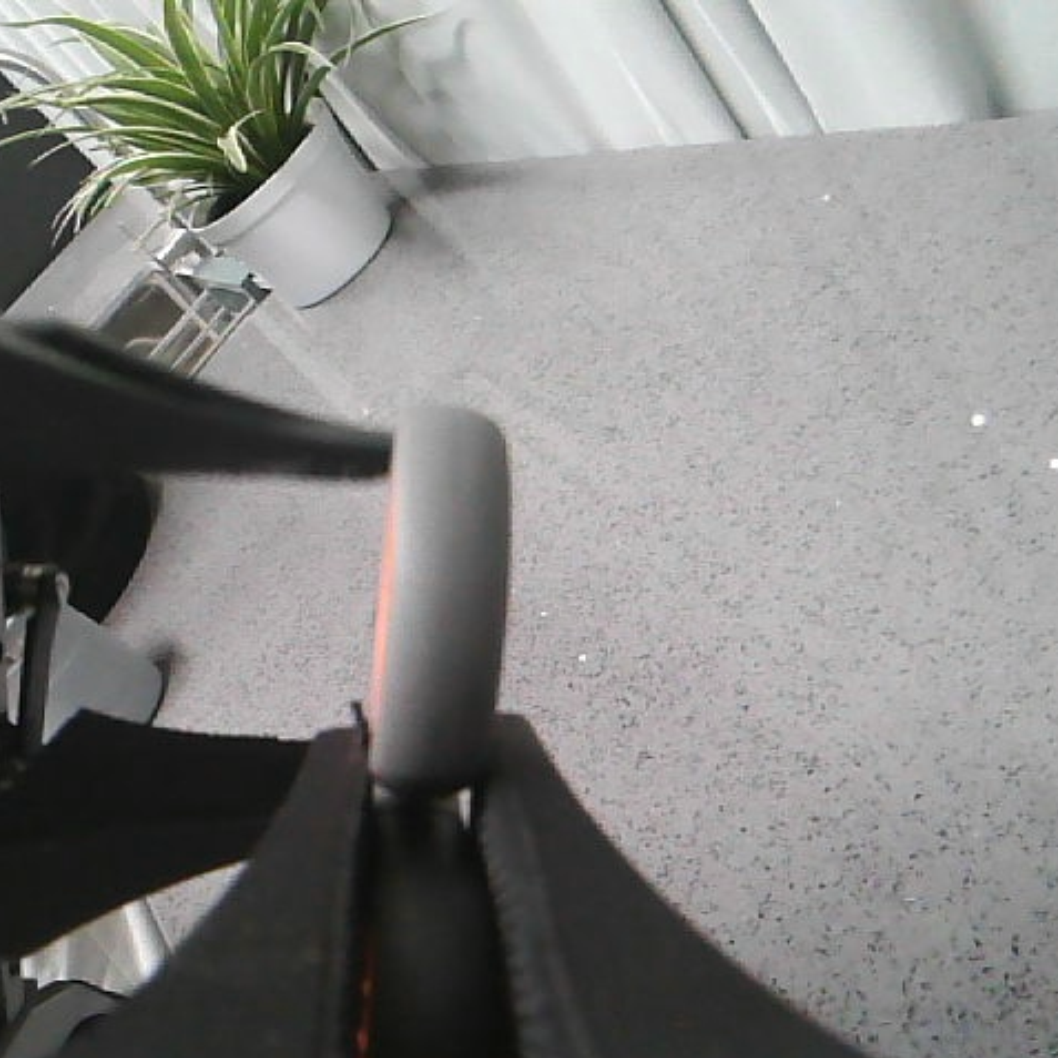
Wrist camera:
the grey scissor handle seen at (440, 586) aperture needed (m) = 0.01
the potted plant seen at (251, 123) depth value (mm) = 1008
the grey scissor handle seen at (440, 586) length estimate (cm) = 4
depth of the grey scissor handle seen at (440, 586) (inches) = 4
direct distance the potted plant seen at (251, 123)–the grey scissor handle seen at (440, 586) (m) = 1.00
